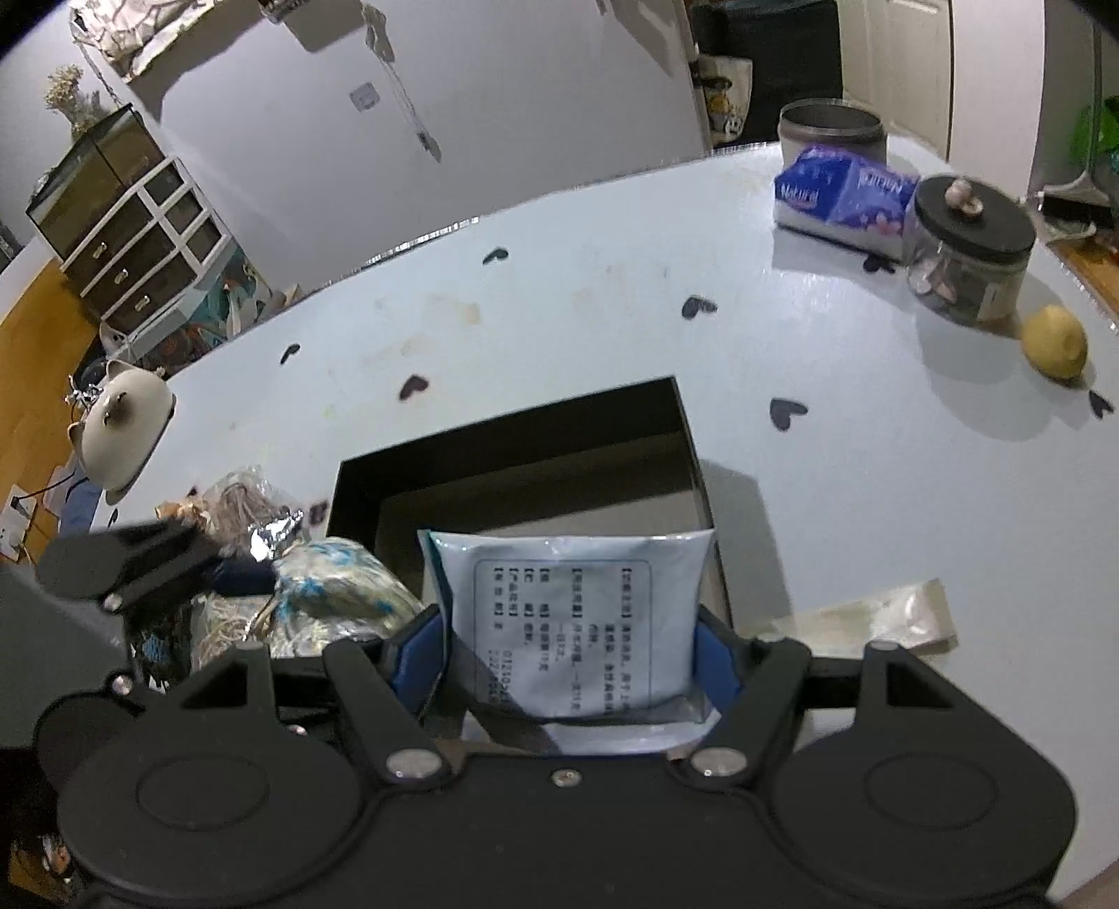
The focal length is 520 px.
When you look at this picture and think about how far things are from the camera, which would you say is nearer, the white labelled packet at pixel (561, 626) or the white cat-shaped ornament? Tell me briefly. Answer: Closer: the white labelled packet
Please compute the straight-line distance between the white labelled packet at pixel (561, 626) and the box at pixel (603, 462). Answer in centimetres. Tell me briefly. Answer: Around 17.5 centimeters, point to point.
Looking at the white labelled packet at pixel (561, 626), how wide is it? Answer in centimetres. Answer in a sentence. Answer: It's about 6.2 centimeters across.
